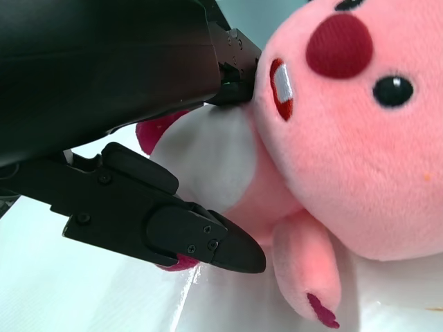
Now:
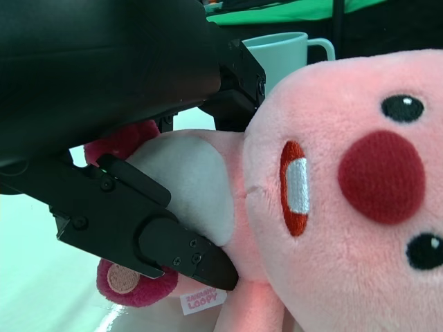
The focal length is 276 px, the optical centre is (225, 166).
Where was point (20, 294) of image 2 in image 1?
[110, 280]
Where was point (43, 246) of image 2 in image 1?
hidden
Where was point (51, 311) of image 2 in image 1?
[136, 289]
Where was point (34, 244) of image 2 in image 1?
hidden
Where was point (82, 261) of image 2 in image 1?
hidden
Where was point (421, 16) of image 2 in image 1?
out of view
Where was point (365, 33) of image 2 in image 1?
out of view
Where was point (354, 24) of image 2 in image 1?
out of view
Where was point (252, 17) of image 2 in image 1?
out of view
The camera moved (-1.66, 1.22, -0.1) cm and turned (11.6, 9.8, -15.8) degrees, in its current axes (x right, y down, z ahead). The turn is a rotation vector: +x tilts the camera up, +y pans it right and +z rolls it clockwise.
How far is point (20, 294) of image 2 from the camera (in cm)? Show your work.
In image 1: (110, 280)
Lens distortion: small
With the camera's turn undone = (110, 280) rotated by (-11.6, -9.8, 15.8) degrees = (-10, 316)
Disparity in x = -10 − 20 = -30 px
Pixels from centre = -10 − 225 = -235 px
Depth = (focal length × move right − pixels from centre × move ahead) ÷ disparity = (276 × (-1.66) − (-235) × (-0.1)) ÷ (-30) = (-458.16 − 23.5) ÷ (-30) = -481.66 ÷ (-30) = 16.1 cm
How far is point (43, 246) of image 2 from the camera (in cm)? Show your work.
In image 1: hidden, so can't triangulate
Estimated depth ≈ 20.0 cm
